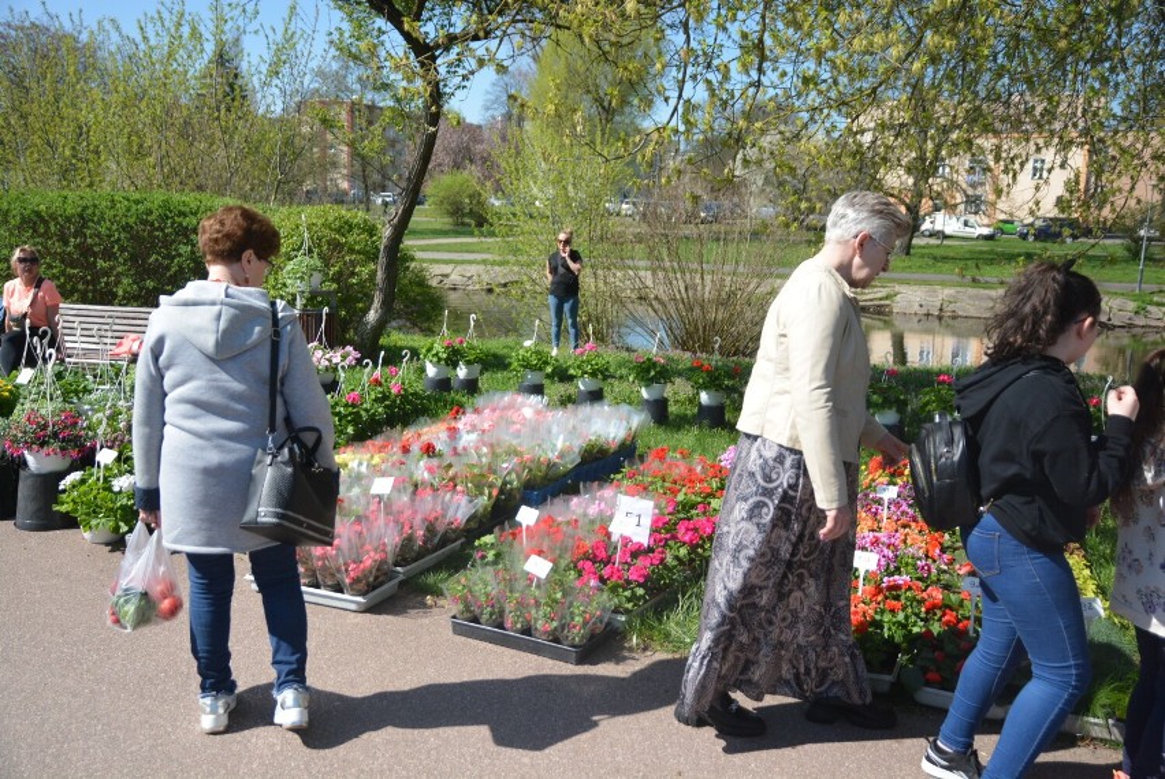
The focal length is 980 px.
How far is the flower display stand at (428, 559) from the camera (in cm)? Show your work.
Endpoints: (394, 571), (466, 539)
Actual span ≈ 40.0 cm
Span in pixels = √((466 − 394)² + (571 − 539)²) = 79 px
Distance = focal length × actual span / span in pixels = 980 × 40.0 / 79 = 496.2 cm
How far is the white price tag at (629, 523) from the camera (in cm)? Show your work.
Endpoints: (642, 497), (633, 542)
Actual span ≈ 20.0 cm
Span in pixels = √((642 − 633)² + (542 − 497)²) = 46 px
Distance = focal length × actual span / span in pixels = 980 × 20.0 / 46 = 426.1 cm
